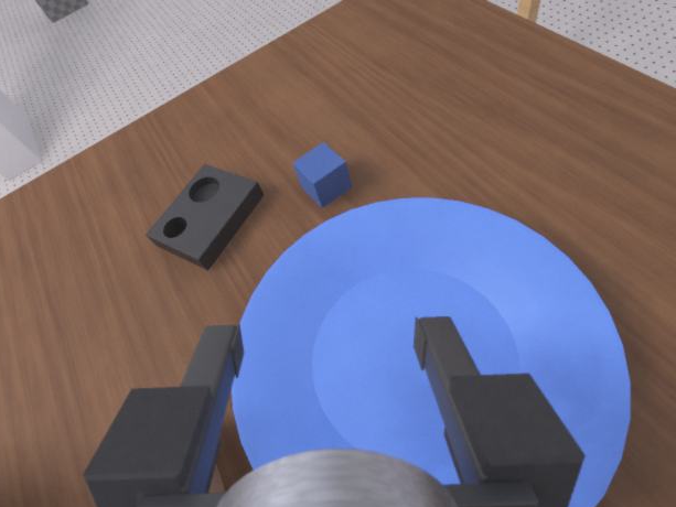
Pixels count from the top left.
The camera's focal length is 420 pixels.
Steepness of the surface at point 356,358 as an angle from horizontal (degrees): 0
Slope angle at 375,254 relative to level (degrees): 23
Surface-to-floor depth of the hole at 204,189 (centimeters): 0.8
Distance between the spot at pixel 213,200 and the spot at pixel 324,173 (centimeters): 8.6
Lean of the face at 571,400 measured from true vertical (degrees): 67
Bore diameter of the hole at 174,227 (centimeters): 1.8
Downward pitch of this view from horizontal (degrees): 57
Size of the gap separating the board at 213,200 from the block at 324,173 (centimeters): 2.9
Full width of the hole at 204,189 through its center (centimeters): 2.4
